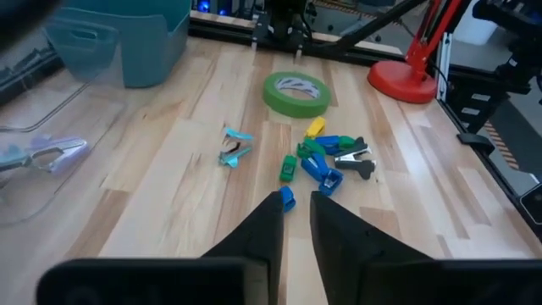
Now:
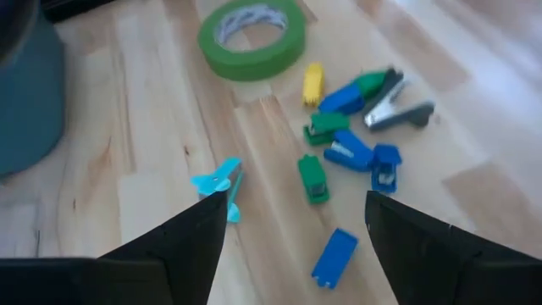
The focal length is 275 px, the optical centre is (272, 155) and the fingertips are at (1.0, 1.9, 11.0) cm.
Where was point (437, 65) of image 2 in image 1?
[392, 157]
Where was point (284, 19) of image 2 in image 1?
[318, 95]
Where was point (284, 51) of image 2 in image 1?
[309, 106]
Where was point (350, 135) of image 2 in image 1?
[322, 157]
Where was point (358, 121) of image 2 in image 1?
[330, 157]
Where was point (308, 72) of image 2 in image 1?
[316, 121]
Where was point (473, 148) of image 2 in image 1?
[388, 201]
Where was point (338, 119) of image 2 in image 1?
[320, 149]
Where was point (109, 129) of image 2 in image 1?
[186, 95]
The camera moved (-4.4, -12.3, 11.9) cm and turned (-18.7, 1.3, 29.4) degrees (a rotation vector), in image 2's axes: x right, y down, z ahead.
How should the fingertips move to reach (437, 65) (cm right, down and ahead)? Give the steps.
Same point in image 1: (392, 157)
Lens distortion: small
Without the rotation = (392, 157) rotated by (18.7, -1.3, -29.4) degrees = (356, 4)
Parallax in x = 356 - 437 = -81 px
Pixels from centre = 356 - 272 = 84 px
Depth = (focal length · move right - pixels from centre · move ahead) / parallax = (275 · (-4.4) - 84 · 11.9) / (-81) = (-1210 - 999.6) / (-81) = -2209.6 / (-81) = 27.3 cm
Right of the camera = (x - centre x) · depth / focal length = (437 - 272) · 27.3 / 275 = 16.4 cm
Down from the camera = (y - centre y) · depth / focal length = (65 - 155) · 27.3 / 275 = -8.9 cm
Offset = (right, down, depth) - fingertips = (16.4, -8.9, 27.3) - (1.0, 1.9, 11.0) = (15.4, -10.8, 16.3) cm
Is that point where the fingertips would close? no
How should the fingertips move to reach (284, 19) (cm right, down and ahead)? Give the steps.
Same point in image 1: (318, 95)
Lens distortion: small
Without the rotation = (318, 95) rotated by (18.7, -1.3, -29.4) degrees = (253, -22)
Parallax in y = -22 - 19 = -41 px
Pixels from centre = -22 - 155 = -177 px
Depth = (focal length · move down - pixels from centre · move ahead) / parallax = (275 · (-12.3) - (-177) · 11.9) / (-41) = (-3382.5 - (-2106.3)) / (-41) = -1276.2 / (-41) = 31.1 cm
Right of the camera = (x - centre x) · depth / focal length = (284 - 272) · 31.1 / 275 = 1.4 cm
Down from the camera = (y - centre y) · depth / focal length = (19 - 155) · 31.1 / 275 = -15.4 cm
Offset = (right, down, depth) - fingertips = (1.4, -15.4, 31.1) - (1.0, 1.9, 11.0) = (0.4, -17.3, 20.1) cm
Is that point where the fingertips would close? no
